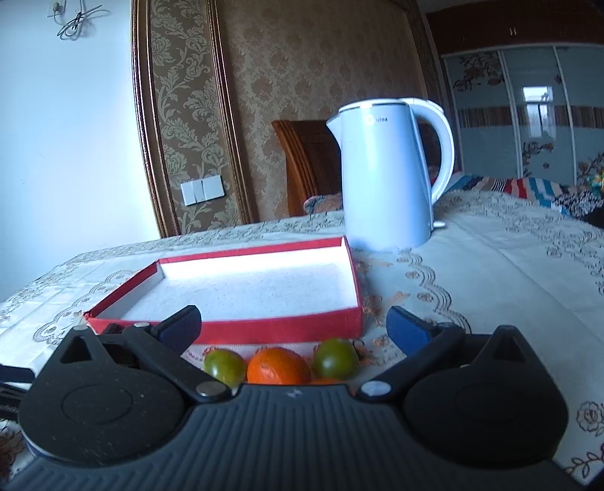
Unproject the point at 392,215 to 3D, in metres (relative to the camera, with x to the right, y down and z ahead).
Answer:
(0.147, -0.035, 0.401)

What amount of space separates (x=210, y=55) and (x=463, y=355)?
4.315 ft

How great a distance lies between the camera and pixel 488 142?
267.3 centimetres

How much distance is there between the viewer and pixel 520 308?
0.20 m

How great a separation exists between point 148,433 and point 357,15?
7.901 feet

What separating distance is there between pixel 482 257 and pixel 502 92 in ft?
11.18

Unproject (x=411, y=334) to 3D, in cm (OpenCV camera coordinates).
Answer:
(4.7, 3.8, 10.0)

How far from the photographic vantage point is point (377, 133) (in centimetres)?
37.8

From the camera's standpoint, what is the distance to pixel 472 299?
0.24m

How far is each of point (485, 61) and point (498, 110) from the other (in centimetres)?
63.2

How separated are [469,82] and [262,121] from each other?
9.766 feet

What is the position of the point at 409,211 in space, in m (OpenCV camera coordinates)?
(0.175, -0.041, 0.398)

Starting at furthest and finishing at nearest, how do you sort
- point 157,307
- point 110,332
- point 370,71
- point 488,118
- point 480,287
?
1. point 488,118
2. point 370,71
3. point 157,307
4. point 480,287
5. point 110,332

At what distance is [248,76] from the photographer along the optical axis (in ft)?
3.87

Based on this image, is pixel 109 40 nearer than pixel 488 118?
Yes

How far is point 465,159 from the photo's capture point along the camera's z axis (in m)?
2.99

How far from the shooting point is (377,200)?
403 millimetres

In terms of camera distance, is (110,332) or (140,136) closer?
(110,332)

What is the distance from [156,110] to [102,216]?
456 millimetres

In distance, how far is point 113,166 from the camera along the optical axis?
88.6 cm

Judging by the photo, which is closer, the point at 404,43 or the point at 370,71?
the point at 370,71

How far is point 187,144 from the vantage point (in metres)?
1.01

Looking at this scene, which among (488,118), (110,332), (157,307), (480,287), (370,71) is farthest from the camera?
(488,118)
